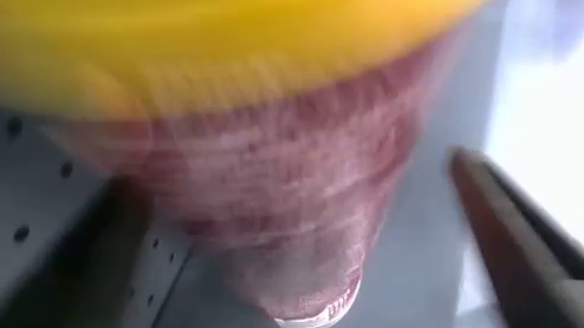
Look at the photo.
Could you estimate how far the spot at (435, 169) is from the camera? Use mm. That's 247 millimeters.
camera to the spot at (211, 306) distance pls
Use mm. The depth is 206 millimeters.
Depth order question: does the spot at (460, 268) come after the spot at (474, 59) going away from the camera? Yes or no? No
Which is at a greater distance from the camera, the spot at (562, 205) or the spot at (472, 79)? The farther one is the spot at (472, 79).
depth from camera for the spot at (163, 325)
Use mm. The depth is 200 millimeters.
